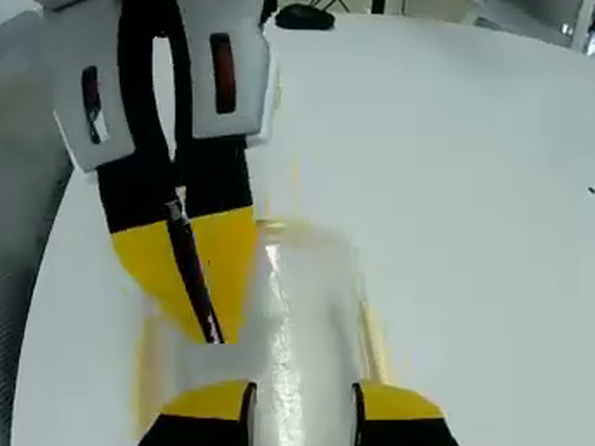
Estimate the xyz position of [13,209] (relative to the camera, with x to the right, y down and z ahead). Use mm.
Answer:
(-270, -9, 270)

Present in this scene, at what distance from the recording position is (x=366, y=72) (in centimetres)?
45.9

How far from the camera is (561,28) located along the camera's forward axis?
2.756 feet

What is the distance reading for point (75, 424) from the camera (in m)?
0.183

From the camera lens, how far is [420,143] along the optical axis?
0.365 meters

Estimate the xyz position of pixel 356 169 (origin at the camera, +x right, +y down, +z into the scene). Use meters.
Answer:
(0.055, -0.050, 0.336)

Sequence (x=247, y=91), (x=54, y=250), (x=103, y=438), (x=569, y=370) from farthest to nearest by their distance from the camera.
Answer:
(x=54, y=250), (x=569, y=370), (x=103, y=438), (x=247, y=91)

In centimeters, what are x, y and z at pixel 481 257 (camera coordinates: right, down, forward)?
(15.3, 3.1, 27.7)

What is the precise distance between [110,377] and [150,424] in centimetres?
4.3

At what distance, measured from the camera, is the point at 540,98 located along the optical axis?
45.9 centimetres

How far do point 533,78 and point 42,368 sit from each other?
0.754 m

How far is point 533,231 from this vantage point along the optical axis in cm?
29.4

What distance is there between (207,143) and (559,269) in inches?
12.44

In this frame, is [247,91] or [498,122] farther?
[498,122]

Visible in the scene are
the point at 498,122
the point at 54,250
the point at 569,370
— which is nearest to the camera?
the point at 569,370

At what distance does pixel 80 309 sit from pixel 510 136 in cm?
48.2

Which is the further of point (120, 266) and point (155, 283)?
point (120, 266)

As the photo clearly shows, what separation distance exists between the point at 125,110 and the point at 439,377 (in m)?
0.234

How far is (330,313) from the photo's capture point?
246 mm

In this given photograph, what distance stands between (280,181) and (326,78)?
196mm

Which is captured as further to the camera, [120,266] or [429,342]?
[120,266]

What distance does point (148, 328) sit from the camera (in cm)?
23.2

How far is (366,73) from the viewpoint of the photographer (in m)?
0.456
